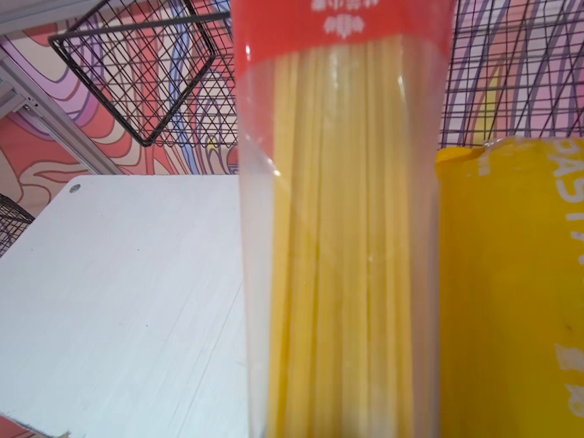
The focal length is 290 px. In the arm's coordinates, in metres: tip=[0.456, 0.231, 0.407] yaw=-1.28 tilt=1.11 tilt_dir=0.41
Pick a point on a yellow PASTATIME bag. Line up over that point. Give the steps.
Yellow PASTATIME bag: pixel (574, 394)
Where the gripper would land: (347, 435)
Gap right in the picture ~ 0.080 m
Gap up in the picture ~ 0.005 m
Picture right, in the arm's axes = (cos(yaw), sin(yaw)) = (cos(-1.28), sin(-1.28)) = (0.287, -0.958)
Picture up, in the arm's axes = (-sin(yaw), cos(yaw)) = (0.958, 0.287)
Move = gap right * picture right + gap up * picture up = 0.080 * (0.287, -0.958) + 0.005 * (0.958, 0.287) = (0.028, -0.075) m
Target = tip + move = (0.456, 0.231) + (0.028, -0.075) = (0.484, 0.156) m
Distance to move = sqrt(0.028**2 + (-0.075)**2) = 0.080 m
Lined up before the move (within 0.02 m)? 0.080 >= 0.02, so no
